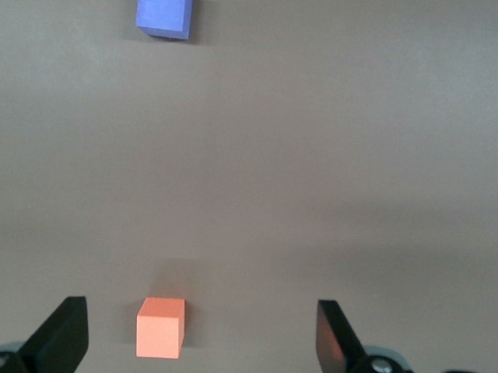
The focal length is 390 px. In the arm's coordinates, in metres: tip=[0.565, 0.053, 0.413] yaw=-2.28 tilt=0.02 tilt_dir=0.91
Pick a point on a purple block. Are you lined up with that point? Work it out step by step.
Purple block: at (163, 6)
Spot straight below the gripper: (227, 172)
Error right in the picture: about -0.075 m
Error up in the picture: about 0.220 m
Picture right, in the arm's axes = (cos(yaw), sin(yaw)) = (cos(-2.28), sin(-2.28)) = (-0.651, -0.759)
Picture up, in the arm's axes = (-sin(yaw), cos(yaw)) = (0.759, -0.651)
Move = error right * picture right + error up * picture up = -0.075 * (-0.651, -0.759) + 0.220 * (0.759, -0.651) = (0.216, -0.086) m
Goal = tip + move = (0.565, 0.053) + (0.216, -0.086) = (0.781, -0.033) m
Length of the move = sqrt(0.216^2 + (-0.086)^2) = 0.232 m
Lined up (within 0.02 m)? 0.232 >= 0.02, so no
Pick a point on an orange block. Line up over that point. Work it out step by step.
Orange block: at (159, 328)
Spot straight below the gripper: (227, 172)
Error right in the picture: about -0.098 m
Error up in the picture: about -0.212 m
Picture right, in the arm's axes = (cos(yaw), sin(yaw)) = (cos(-2.28), sin(-2.28)) = (-0.651, -0.759)
Picture up, in the arm's axes = (-sin(yaw), cos(yaw)) = (0.759, -0.651)
Move = error right * picture right + error up * picture up = -0.098 * (-0.651, -0.759) + (-0.212) * (0.759, -0.651) = (-0.097, 0.212) m
Goal = tip + move = (0.565, 0.053) + (-0.097, 0.212) = (0.468, 0.265) m
Length of the move = sqrt((-0.097)^2 + 0.212^2) = 0.233 m
Lined up before moving (within 0.02 m)? 0.233 >= 0.02, so no
